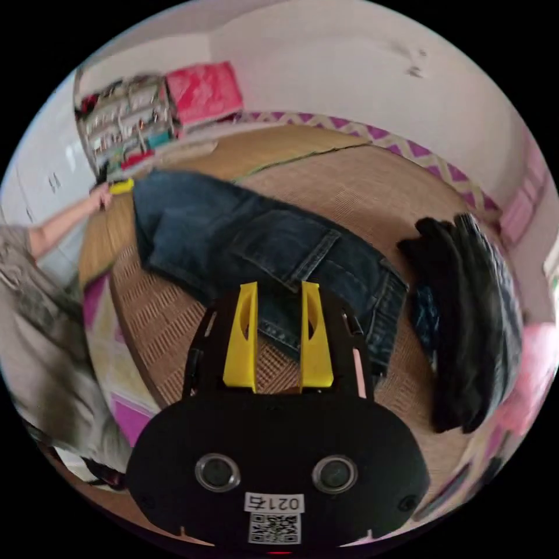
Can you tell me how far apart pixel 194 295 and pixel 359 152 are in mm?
1513

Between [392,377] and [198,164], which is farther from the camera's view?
[198,164]

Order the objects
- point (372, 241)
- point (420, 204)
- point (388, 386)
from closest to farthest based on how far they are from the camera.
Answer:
point (388, 386) → point (372, 241) → point (420, 204)

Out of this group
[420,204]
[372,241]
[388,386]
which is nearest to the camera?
[388,386]

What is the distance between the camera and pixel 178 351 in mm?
297

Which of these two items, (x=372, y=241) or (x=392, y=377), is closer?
(x=392, y=377)

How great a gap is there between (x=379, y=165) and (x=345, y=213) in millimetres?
850

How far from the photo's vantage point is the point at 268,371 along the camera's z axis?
0.962 ft

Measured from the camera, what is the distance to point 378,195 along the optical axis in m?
0.619

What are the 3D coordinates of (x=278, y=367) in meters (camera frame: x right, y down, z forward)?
(-0.007, 0.156, 0.296)

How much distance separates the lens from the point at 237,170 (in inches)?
27.72

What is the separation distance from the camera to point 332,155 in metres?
0.875

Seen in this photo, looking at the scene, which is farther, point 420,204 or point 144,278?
point 420,204

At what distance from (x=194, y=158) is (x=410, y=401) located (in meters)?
1.632

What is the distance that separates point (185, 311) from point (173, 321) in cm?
3.7

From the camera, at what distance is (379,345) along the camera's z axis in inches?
11.70

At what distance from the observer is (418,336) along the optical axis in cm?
32.7

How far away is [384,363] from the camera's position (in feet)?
0.927

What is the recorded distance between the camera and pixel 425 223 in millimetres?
434

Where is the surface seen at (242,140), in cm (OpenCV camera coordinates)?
(-35.4, -129.8, 111.8)

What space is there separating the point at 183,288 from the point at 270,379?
292 millimetres

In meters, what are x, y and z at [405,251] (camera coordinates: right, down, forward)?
(0.393, -0.109, 0.439)

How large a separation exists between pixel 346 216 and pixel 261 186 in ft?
1.160
